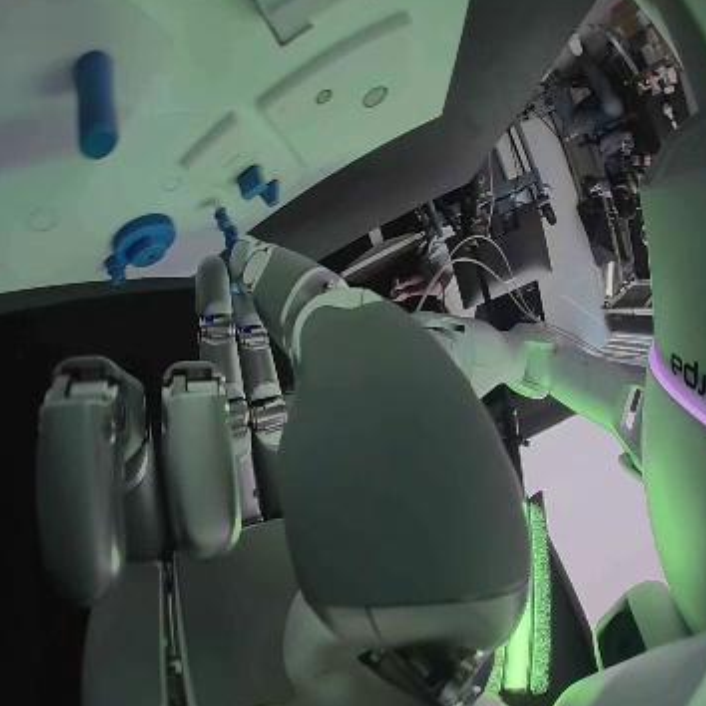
Query: Give me the depth of point (511, 262).
1. 130.8 cm
2. 76.7 cm
Result: 1
Query: Verify: point (294, 216) has smaller depth from the camera than point (342, 88).
1. No
2. Yes
Result: 1
Query: Looking at this photo, is point (479, 154) or point (228, 134) farther from where the picture was taken?
1. point (479, 154)
2. point (228, 134)
Result: 1
